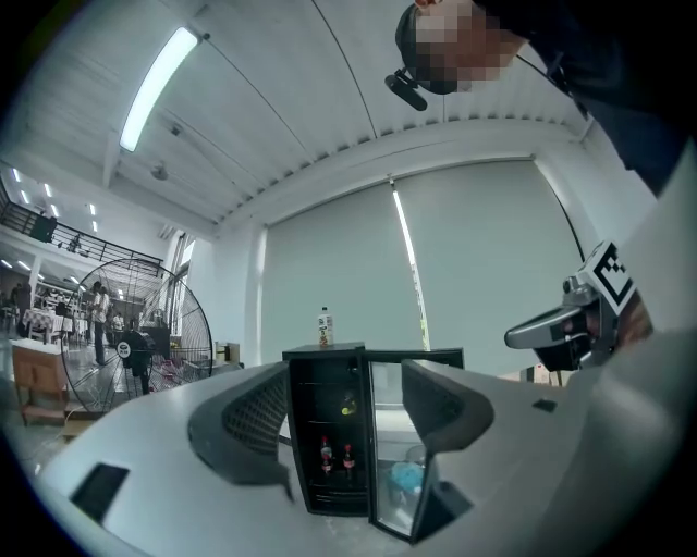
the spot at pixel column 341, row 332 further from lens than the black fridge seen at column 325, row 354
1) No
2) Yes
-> 2
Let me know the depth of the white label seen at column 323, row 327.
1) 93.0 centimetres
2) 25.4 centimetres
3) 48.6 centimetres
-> 1
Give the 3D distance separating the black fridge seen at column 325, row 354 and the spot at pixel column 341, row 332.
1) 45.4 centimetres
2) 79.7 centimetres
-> 2
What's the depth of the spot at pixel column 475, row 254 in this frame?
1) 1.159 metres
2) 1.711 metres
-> 1
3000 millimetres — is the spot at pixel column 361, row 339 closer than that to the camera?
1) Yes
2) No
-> 1
